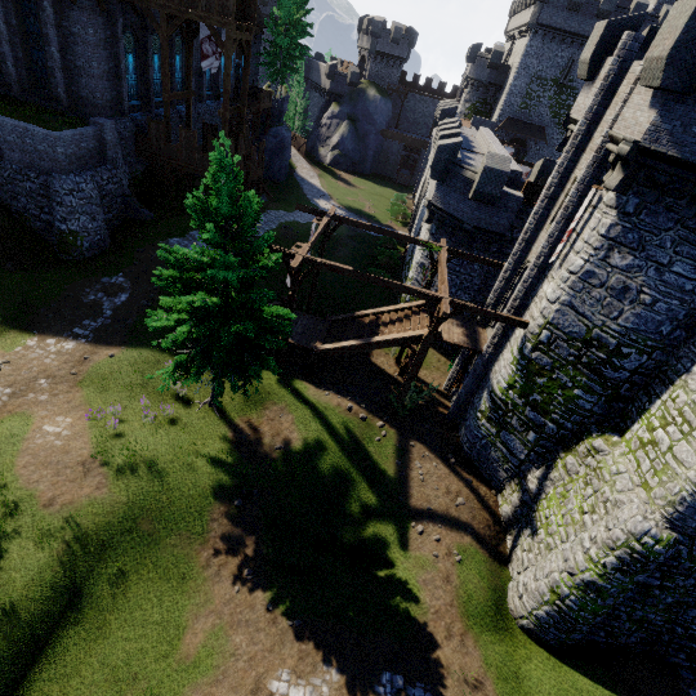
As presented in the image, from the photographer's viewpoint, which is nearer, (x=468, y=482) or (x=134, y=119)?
(x=468, y=482)

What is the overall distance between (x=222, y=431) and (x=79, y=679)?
9006 millimetres

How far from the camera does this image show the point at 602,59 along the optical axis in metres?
16.4

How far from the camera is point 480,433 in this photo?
62.7 ft

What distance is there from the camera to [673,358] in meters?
13.5

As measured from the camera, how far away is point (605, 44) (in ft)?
53.1

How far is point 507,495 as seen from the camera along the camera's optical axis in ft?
59.6

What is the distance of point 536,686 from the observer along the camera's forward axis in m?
12.7

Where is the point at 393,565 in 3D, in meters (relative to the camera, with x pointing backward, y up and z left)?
(-15.07, -8.06, -1.67)

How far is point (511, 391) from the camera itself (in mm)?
17433

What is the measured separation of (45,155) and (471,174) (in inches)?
894

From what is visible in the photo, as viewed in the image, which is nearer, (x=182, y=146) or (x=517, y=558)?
(x=517, y=558)

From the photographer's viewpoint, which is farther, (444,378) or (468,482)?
(444,378)

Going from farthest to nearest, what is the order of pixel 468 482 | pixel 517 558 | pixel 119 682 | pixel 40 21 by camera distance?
pixel 40 21 > pixel 468 482 > pixel 517 558 > pixel 119 682

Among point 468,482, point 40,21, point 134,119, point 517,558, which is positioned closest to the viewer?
point 517,558

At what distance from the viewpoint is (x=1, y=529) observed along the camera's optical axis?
12.3 metres

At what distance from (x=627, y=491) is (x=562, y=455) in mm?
3201

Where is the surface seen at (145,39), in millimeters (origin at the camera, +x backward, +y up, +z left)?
(-26364, 19513, 12909)

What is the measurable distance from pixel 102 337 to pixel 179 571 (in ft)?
41.2

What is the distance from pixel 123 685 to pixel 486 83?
206 ft

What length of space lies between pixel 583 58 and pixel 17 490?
26439mm

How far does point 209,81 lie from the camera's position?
36.2 meters

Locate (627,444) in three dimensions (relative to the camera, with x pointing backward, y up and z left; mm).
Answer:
(-14228, -3284, -9449)
